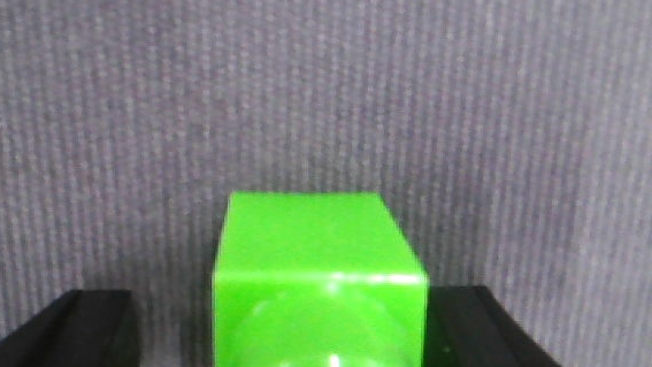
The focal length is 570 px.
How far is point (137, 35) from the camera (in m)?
0.107
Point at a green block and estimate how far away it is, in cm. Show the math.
Pixel: (321, 283)
Endpoints: (214, 328), (423, 328)
Size in pixels = 423 - 214 = 209 px
True size: about 3.2 cm
Depth = focal length * true size / size in pixels = 570 * 3.2 / 209 = 8.7 cm
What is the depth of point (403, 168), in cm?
11.3
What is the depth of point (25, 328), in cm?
9.3
